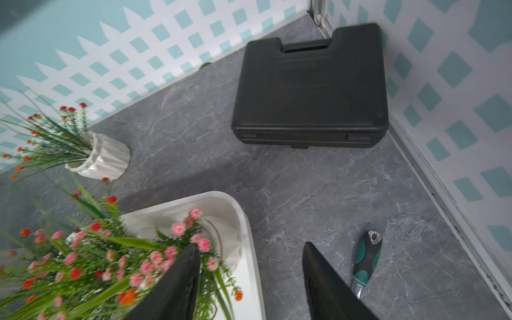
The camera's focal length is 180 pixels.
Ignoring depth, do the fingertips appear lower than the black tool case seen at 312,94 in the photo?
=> Yes.
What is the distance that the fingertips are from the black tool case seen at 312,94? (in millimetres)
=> Close to 247 mm.
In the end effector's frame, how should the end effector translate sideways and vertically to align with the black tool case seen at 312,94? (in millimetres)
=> Go 91 mm right and 43 mm up.
